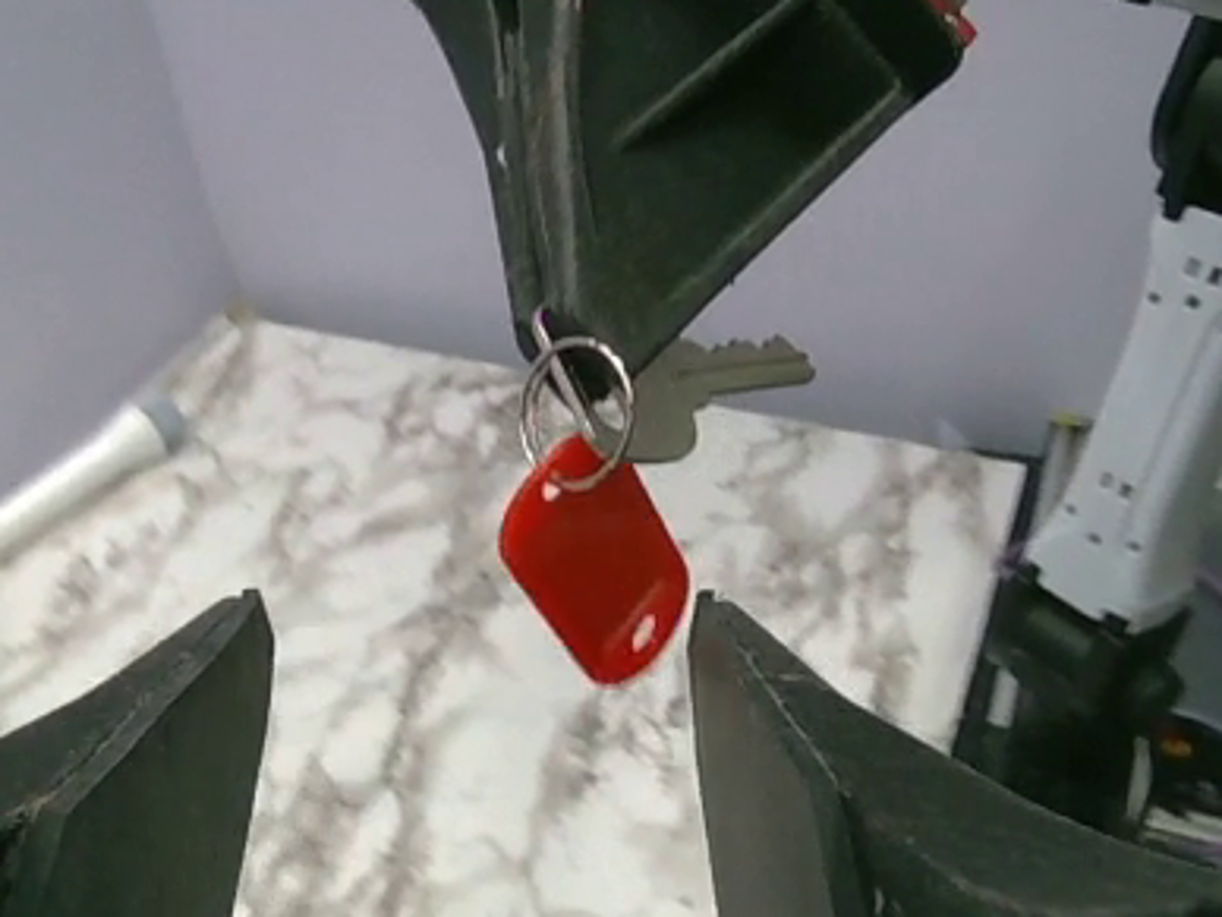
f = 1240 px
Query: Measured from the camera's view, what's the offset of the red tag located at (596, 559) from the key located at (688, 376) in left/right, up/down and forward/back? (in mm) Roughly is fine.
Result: 13 mm to the left / 24 mm down / 12 mm back
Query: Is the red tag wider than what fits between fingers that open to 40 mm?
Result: no
